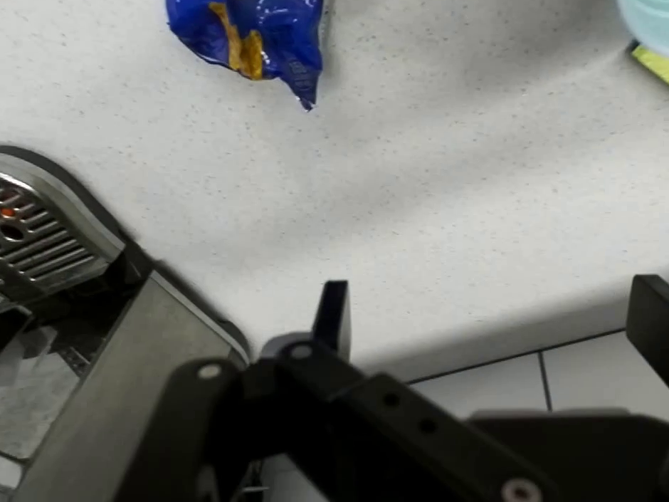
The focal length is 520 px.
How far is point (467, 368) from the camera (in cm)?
64.3
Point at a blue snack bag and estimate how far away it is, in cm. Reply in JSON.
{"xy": [246, 29], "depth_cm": 30.1}
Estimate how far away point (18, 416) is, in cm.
41.8
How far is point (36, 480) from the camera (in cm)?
36.5
